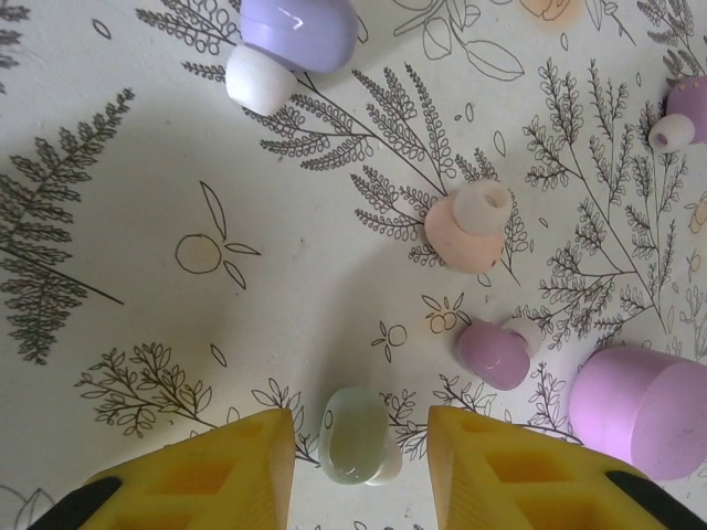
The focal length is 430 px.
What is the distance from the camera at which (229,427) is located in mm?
80

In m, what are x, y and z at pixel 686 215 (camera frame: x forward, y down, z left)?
(0.166, -0.019, -0.129)

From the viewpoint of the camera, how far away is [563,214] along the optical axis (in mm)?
132

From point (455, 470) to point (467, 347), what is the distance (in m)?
0.04

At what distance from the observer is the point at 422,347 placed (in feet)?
0.37

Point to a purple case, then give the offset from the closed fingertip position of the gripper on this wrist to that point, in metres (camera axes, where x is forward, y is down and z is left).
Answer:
(646, 409), offset (0.033, 0.007, -0.085)

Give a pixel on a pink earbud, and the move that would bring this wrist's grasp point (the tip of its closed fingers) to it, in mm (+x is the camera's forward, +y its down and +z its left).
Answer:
(495, 353), offset (15, -13, -34)

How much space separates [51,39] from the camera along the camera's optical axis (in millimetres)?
68

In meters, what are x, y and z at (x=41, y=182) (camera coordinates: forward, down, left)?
(0.070, -0.014, 0.052)

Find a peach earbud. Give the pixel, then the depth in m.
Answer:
(470, 226), 0.095 m

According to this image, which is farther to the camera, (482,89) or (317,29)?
(482,89)

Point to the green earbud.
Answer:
[356,434]

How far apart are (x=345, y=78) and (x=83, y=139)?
0.05 metres

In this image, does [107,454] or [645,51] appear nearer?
[107,454]

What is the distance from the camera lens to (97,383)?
3.11 inches

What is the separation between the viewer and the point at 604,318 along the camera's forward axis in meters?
0.15

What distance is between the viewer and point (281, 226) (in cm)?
9.1

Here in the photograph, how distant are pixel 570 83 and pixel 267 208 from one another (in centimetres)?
9.7

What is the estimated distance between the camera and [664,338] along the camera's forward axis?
173 millimetres

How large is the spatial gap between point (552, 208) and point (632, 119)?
4.6 cm

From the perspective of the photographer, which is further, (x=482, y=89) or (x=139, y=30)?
(x=482, y=89)
